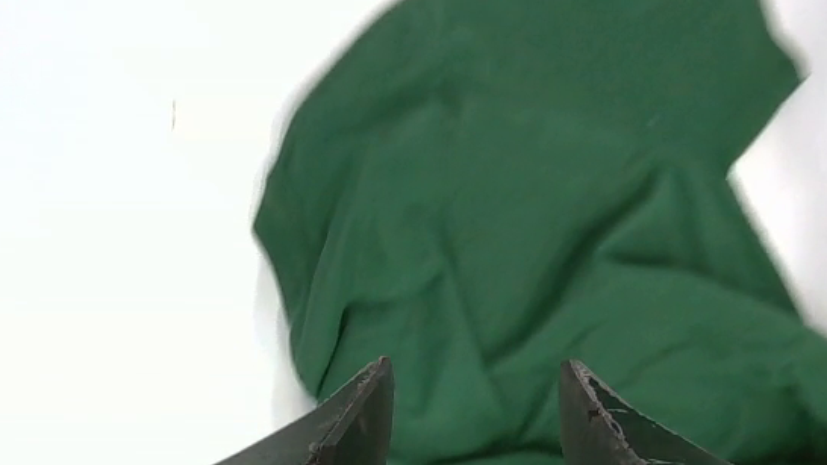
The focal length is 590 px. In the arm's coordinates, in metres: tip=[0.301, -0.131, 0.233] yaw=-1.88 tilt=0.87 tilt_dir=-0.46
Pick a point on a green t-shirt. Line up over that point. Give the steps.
Green t-shirt: pixel (567, 241)
Spot straight below the gripper: (418, 328)
Offset right in the picture ~ 0.097 m
Offset up in the picture ~ 0.053 m
Picture right, in the arm's axes = (cos(yaw), sin(yaw)) = (cos(-1.88), sin(-1.88)) = (-0.304, -0.953)
Picture up, in the arm's axes = (-sin(yaw), cos(yaw)) = (0.953, -0.304)
Move = offset right * picture right + offset up * picture up = 0.097 * (-0.304, -0.953) + 0.053 * (0.953, -0.304) = (0.021, -0.109) m
Target = tip + move = (0.301, -0.131) + (0.021, -0.109) = (0.322, -0.240) m
Distance to move = sqrt(0.021**2 + (-0.109)**2) = 0.111 m
Lined up before the move (within 0.02 m)? 0.111 >= 0.02, so no
